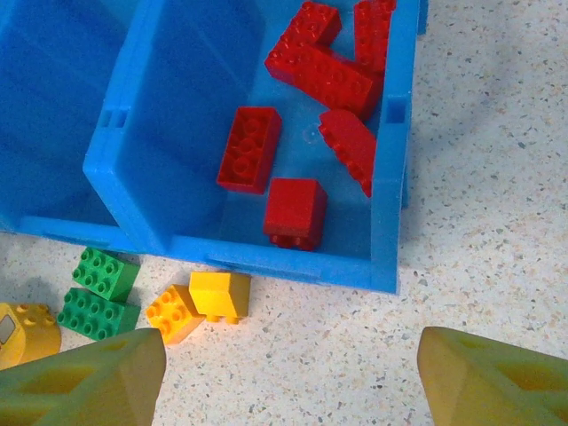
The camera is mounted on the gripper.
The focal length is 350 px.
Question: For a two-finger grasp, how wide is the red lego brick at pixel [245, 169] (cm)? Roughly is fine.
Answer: 4cm

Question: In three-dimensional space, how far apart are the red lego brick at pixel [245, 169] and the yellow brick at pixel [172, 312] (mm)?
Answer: 117mm

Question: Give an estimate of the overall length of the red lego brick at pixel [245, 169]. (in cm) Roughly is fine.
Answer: 7cm

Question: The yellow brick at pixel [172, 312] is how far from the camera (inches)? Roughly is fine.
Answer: 10in

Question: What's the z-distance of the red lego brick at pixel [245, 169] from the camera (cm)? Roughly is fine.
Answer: 26cm

